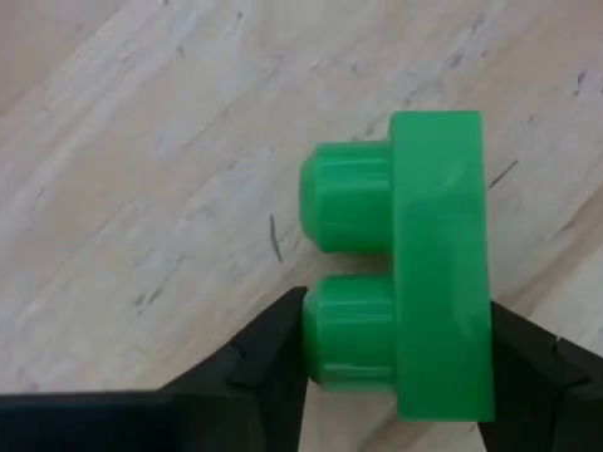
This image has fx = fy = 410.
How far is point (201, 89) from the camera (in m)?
0.121
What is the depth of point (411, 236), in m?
0.085
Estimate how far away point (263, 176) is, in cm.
11.8
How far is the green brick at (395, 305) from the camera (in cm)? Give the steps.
True size ≈ 6.2 cm
Endpoints: (389, 132), (400, 417)
Size in the image = sqrt((400 - 389)^2 + (417 - 132)^2) = 285 px
Depth = focal length * true size / size in the image = 410 * 6.2 / 285 = 8.9 cm
